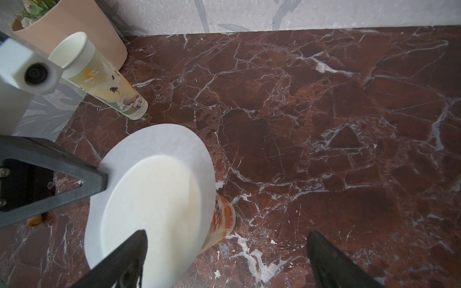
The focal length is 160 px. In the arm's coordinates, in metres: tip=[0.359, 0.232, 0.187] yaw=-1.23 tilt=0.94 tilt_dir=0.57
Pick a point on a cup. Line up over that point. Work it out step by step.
Cup: pixel (90, 72)
Where the gripper would land: (259, 231)
Offset right in the image ≈ -0.267 m
Offset up in the image ≈ 0.238 m
Image right, in the arm's axes = (cos(yaw), sin(yaw)) = (cos(-1.23), sin(-1.23)) = (0.334, -0.942)
Image up, in the arm's axes = (-sin(yaw), cos(yaw)) = (0.942, 0.334)
Move = offset right × image right + offset up × image up = -0.267 × (0.334, -0.942) + 0.238 × (0.942, 0.334) = (0.135, 0.331) m
New position = tip + move = (0.359, 0.232) + (0.135, 0.331) = (0.494, 0.563) m
Length of the move = √(0.135² + 0.331²) = 0.357 m
Already lined up (within 0.02 m)? 0.357 ≥ 0.02, so no
